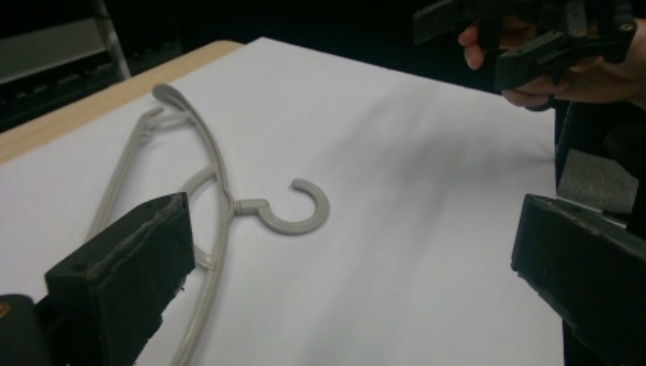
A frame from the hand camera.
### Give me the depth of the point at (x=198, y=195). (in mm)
The point at (x=198, y=195) sits about 315 mm away.

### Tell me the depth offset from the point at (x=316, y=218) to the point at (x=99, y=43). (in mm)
The point at (x=99, y=43) sits 1298 mm further back.

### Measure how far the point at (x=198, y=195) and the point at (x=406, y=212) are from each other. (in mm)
About 197 mm apart.

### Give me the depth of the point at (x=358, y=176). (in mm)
Around 349 mm.

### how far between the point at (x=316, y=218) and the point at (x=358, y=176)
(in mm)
Roughly 78 mm.

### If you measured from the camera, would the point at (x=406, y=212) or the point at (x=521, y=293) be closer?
The point at (x=521, y=293) sits closer.

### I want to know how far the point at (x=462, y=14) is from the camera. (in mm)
270 mm.

